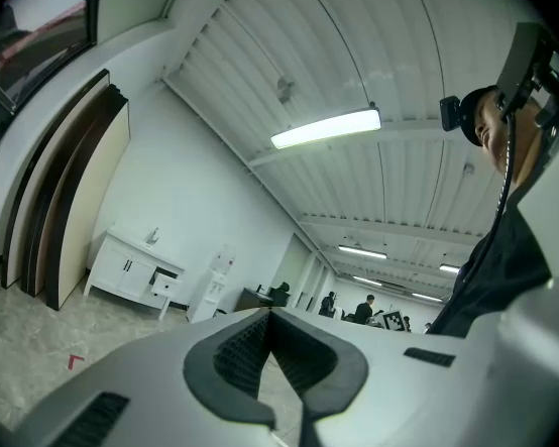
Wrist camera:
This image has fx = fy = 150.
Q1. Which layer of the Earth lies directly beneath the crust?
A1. The mantle

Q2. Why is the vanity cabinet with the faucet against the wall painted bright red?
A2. The vanity cabinet with the faucet is white, not bright red.

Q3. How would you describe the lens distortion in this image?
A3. The image shows strong wide-angle distortion, with straight edges appearing curved toward the sides.

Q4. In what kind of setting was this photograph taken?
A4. It was taken inside a large, white-walled indoor space with a corrugated ceiling.

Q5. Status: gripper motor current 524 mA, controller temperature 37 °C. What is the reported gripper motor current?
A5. 524 mA

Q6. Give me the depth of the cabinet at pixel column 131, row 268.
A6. ~1.20 m

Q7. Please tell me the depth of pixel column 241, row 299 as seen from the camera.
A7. ~2.80 m

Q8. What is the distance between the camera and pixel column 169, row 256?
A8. ~1.91 m

